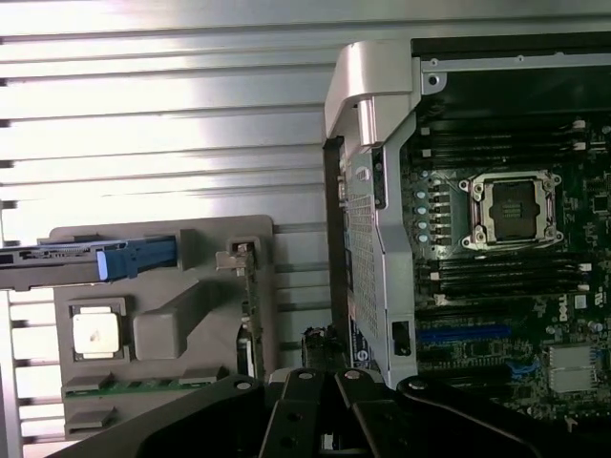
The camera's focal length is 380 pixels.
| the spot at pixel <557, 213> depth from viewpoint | 36.4 cm |
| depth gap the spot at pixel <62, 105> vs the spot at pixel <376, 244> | 14.2 cm |
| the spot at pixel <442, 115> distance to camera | 34.8 cm |
